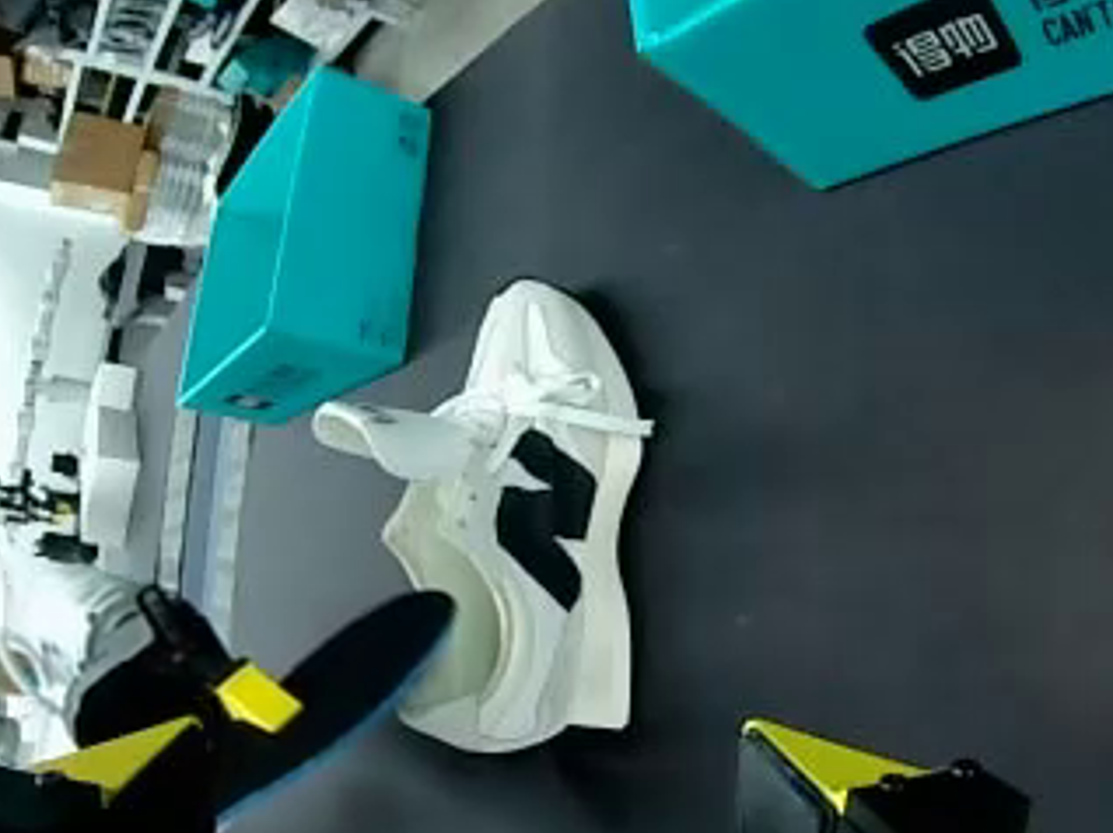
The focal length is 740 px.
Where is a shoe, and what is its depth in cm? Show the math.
Location: (516, 477)
Edge pixels: (467, 378), (571, 724)
Size in pixels = √((571 - 467)² + (724 - 378)²) = 361 px
Real size ≈ 20.9 cm
Depth = focal length · real size / size in pixels = 740 · 20.9 / 361 = 42.8 cm
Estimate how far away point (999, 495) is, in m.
0.245
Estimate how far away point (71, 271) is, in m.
4.272
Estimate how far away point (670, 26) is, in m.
0.265
